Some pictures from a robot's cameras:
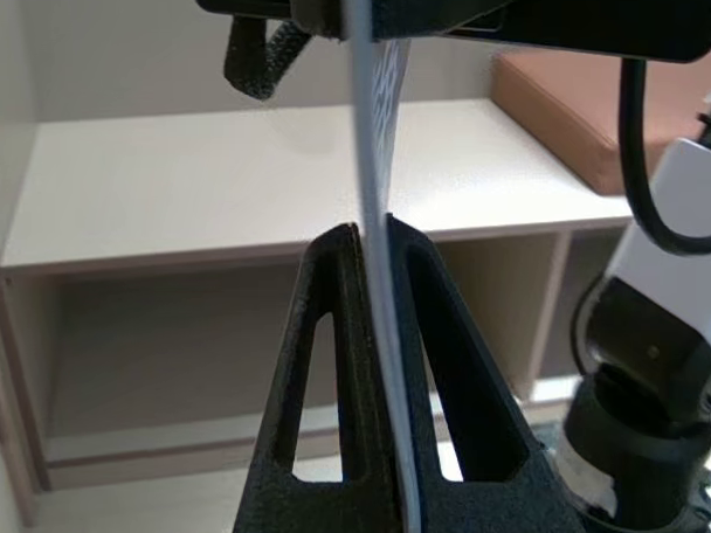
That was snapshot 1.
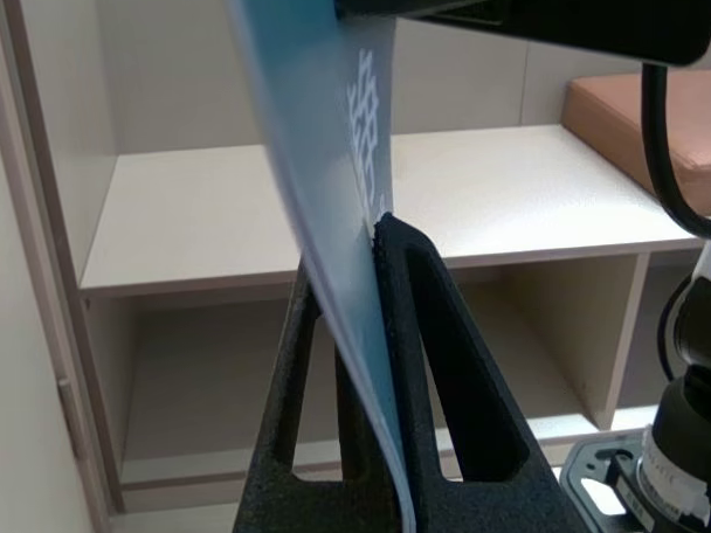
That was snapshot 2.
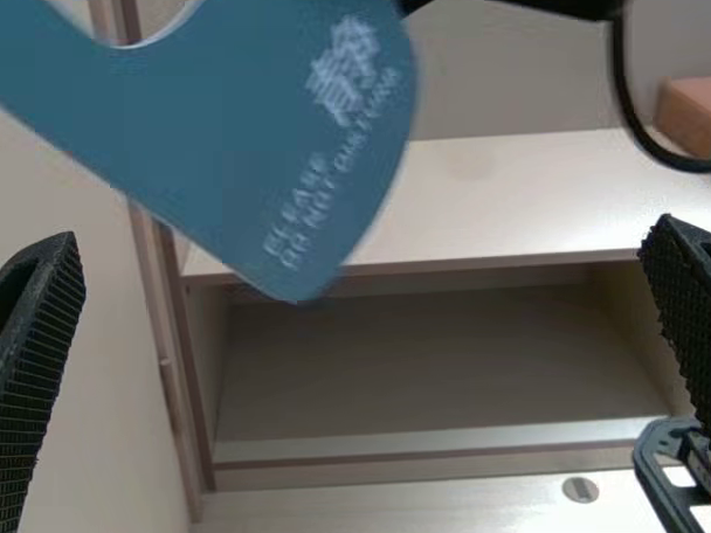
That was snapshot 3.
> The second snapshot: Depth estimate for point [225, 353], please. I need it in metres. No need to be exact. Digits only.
1.4
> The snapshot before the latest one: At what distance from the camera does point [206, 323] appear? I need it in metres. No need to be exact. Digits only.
1.5
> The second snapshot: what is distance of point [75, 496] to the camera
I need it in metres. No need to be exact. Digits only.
0.9
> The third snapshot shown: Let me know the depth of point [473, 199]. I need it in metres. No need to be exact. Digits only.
1.2
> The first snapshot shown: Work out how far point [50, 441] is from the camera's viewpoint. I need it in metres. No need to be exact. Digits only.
1.1
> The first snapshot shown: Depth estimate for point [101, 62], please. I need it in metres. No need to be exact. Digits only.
1.3
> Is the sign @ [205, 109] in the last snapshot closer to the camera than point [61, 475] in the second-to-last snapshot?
Yep.
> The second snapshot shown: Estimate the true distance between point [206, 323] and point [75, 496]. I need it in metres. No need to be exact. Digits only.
0.6
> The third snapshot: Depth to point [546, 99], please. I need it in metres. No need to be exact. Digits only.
1.5
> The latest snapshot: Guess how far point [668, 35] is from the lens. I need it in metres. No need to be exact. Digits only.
1.5
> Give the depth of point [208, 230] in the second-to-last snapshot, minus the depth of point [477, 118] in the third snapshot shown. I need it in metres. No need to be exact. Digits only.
-0.4
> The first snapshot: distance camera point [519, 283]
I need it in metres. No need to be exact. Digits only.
1.3
